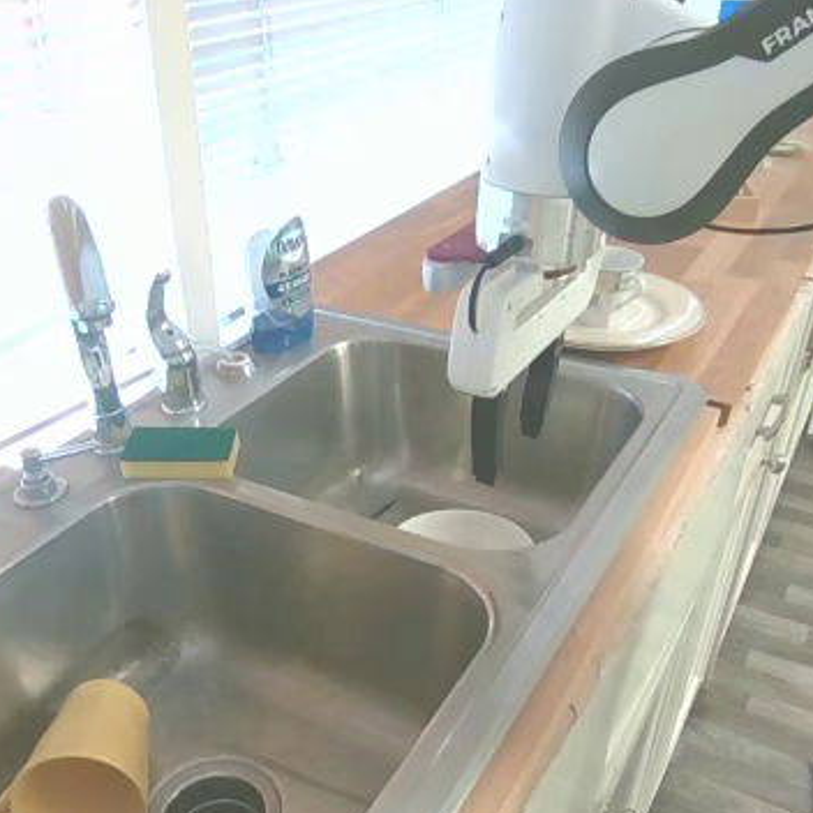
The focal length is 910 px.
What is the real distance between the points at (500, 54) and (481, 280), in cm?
14.1
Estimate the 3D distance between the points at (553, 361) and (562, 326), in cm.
3.9
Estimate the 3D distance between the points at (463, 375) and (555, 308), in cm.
11.4
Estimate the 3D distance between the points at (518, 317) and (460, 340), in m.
0.048
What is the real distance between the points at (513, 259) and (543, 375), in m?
0.149
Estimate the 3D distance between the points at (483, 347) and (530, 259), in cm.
7.2
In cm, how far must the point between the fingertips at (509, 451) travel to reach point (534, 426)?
4.1
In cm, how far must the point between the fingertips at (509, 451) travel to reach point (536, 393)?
5.5
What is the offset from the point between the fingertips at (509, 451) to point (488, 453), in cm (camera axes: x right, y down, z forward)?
-2.5, 0.4, -5.0
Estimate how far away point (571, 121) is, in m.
0.507
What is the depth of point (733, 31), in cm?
44.8
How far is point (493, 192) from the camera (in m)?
0.617
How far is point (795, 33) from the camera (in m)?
0.436
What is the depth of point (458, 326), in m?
0.613
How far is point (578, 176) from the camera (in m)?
0.507
